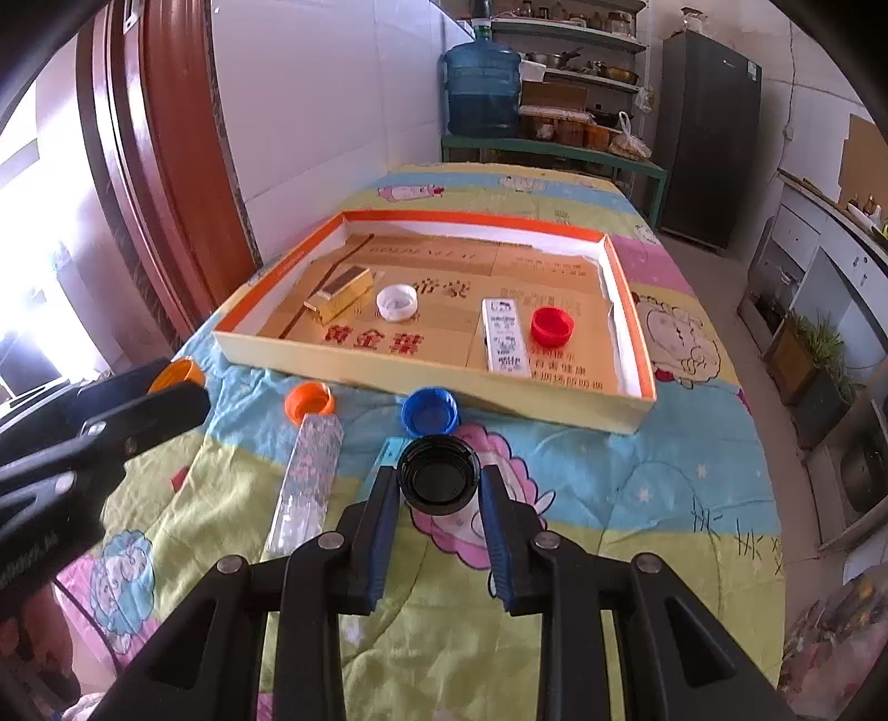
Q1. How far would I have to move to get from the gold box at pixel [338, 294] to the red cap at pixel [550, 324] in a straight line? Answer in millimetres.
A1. 163mm

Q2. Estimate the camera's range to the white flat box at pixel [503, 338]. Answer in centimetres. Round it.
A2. 22cm

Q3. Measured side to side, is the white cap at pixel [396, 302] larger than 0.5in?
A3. Yes

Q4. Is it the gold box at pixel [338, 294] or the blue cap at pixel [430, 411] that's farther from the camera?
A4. The gold box

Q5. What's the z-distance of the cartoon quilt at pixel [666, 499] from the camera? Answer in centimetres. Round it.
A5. 15cm

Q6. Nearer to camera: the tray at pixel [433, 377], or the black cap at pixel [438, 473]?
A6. The black cap

